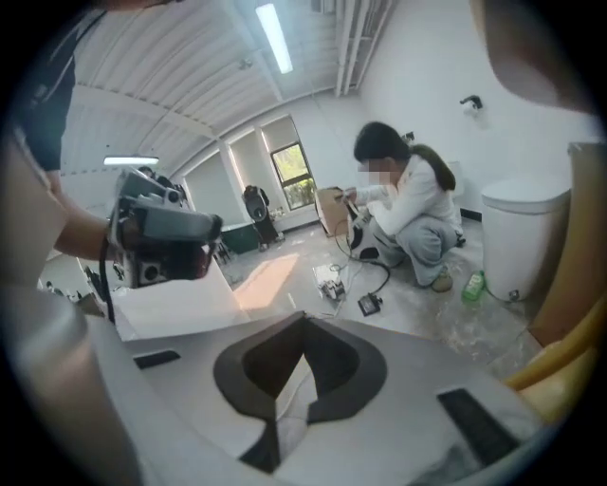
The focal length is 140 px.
[request] What's the z-distance of the spot at 345,294 from the camera (metres)? Number only.
[reply] 0.85
[request] Please report the distance between the lens and the spot at 226,202. In metres, please. Number only.
[reply] 3.03
[request] Depth estimate for the spot at 285,213, please. In metres, please. Number only.
[reply] 3.09
